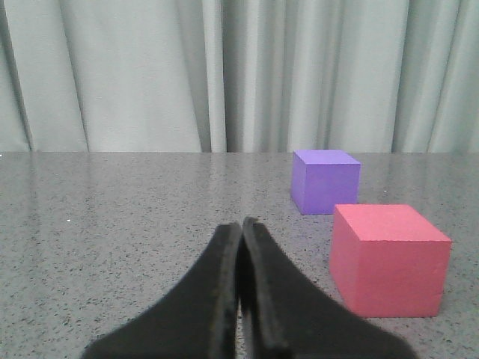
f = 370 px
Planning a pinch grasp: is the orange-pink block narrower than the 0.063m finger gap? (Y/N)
N
